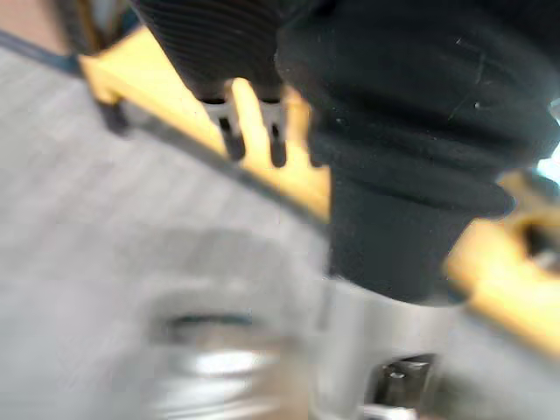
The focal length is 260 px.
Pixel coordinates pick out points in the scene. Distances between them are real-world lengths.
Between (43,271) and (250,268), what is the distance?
14.15 inches

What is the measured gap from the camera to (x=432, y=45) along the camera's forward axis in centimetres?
6.9

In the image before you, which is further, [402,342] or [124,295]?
[124,295]

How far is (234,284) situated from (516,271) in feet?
1.857

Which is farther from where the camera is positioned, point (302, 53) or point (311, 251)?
point (311, 251)

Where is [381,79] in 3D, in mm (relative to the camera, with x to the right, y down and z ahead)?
(27, -40, 76)

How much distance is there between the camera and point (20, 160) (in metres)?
0.496

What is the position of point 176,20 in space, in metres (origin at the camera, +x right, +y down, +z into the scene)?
(-0.027, -0.048, 0.064)

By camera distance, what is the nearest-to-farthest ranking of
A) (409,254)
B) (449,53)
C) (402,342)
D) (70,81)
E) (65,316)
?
(449,53) < (409,254) < (402,342) < (65,316) < (70,81)

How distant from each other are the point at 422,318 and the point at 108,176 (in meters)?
0.606

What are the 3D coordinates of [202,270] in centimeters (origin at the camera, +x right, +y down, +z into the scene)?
(-17.4, 10.7, 53.3)

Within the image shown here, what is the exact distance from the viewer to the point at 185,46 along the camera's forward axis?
2.86 inches

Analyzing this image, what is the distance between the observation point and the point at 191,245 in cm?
54.3

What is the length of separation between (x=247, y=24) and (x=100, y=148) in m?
0.625

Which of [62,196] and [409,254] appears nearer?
[409,254]

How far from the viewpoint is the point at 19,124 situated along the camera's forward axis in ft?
1.692

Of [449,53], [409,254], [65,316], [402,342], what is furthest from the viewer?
[65,316]

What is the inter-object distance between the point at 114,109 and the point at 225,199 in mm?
270

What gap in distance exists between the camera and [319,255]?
0.617 m

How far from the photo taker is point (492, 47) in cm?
6.7

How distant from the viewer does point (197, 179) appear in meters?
0.593

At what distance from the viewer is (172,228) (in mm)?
543

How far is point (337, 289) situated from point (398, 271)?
33 millimetres
